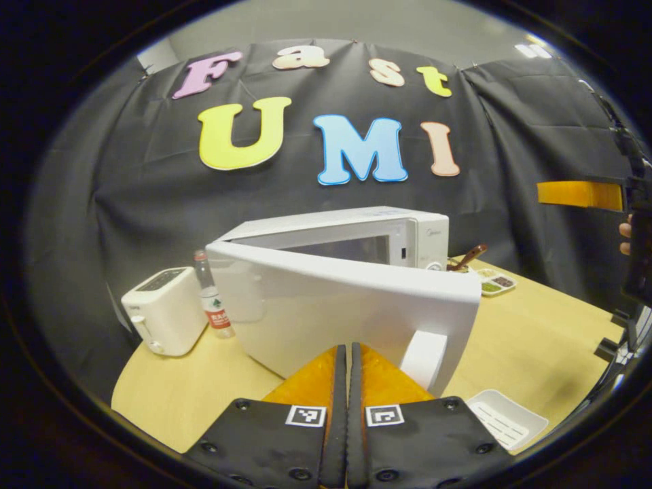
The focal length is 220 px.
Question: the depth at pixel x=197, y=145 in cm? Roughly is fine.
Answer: 59 centimeters

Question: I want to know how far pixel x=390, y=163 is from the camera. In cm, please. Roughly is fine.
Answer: 77 centimeters

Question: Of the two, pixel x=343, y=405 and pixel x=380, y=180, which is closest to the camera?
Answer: pixel x=343, y=405

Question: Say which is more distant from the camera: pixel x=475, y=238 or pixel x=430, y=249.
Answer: pixel x=475, y=238

